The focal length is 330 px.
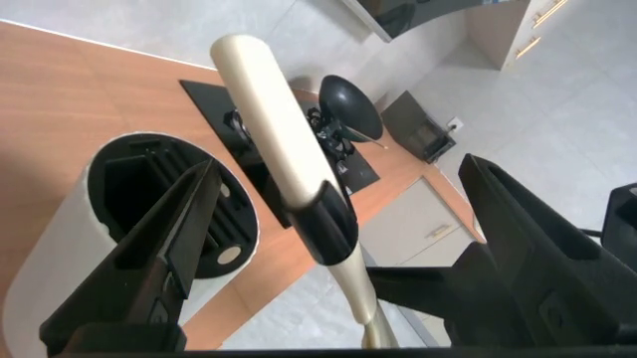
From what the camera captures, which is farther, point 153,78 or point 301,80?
point 301,80

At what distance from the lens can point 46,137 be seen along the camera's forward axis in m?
0.439

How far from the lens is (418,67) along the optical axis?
1851mm

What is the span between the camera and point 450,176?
203.0 cm

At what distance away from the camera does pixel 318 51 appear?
109.0 centimetres

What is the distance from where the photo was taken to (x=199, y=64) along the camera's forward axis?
2.731ft

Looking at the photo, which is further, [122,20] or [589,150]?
[589,150]

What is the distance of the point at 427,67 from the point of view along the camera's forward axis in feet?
6.400

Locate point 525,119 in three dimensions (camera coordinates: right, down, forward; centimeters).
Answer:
(120.5, -37.6, 187.9)

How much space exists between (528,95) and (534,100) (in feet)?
0.154

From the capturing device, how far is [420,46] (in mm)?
1623

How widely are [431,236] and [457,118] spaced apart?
768 mm

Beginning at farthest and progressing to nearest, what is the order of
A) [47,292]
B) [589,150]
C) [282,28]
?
[589,150], [282,28], [47,292]

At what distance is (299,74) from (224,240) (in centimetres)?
95.7

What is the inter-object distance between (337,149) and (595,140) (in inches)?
63.25

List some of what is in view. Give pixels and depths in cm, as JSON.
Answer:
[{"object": "white utensil holder", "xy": [50, 248], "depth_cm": 24.7}]

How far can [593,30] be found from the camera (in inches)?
67.08

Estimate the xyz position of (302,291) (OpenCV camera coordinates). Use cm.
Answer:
(-8.3, 56.4, 170.7)
